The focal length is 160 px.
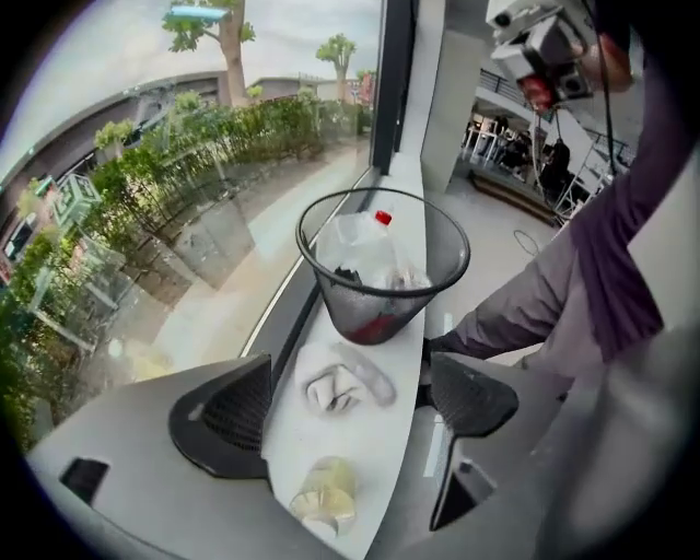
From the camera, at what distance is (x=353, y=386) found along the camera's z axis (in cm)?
27.2

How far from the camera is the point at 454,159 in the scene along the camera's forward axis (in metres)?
1.35

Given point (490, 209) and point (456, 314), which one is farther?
point (490, 209)

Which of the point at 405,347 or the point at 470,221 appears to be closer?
the point at 405,347

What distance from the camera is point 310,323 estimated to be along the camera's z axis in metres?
0.37

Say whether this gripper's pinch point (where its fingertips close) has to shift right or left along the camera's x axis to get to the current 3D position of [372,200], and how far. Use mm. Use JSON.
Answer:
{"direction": "right", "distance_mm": 83}

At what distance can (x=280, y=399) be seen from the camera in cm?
25.9

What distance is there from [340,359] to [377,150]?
1.09 m

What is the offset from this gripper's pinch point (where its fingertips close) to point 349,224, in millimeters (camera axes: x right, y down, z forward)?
(-13, -143, 159)

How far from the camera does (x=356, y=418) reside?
0.25 meters

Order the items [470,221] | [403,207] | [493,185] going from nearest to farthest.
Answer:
[403,207]
[470,221]
[493,185]

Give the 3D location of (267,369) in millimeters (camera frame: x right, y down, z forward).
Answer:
(-42, 45, 70)

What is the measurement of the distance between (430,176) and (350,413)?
2114mm

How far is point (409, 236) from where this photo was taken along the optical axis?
56.0cm

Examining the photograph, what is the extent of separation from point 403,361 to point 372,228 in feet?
0.91

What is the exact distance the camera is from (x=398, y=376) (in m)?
0.30

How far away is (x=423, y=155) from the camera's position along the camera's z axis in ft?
4.70

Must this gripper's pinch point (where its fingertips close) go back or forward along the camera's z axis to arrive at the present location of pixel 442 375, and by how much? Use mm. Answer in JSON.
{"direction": "back", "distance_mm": 42}

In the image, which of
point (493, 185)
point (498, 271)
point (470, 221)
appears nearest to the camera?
point (498, 271)

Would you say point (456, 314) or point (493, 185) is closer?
point (456, 314)

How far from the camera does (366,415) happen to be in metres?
0.26

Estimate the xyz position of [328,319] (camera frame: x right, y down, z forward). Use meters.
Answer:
(-0.055, 0.098, 0.378)

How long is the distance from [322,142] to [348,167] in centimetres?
26.1

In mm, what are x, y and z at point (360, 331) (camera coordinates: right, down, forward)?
(14, 92, 273)

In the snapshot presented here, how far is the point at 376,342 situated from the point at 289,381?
0.634ft

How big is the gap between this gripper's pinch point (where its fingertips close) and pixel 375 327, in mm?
144

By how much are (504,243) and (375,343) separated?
5.644ft
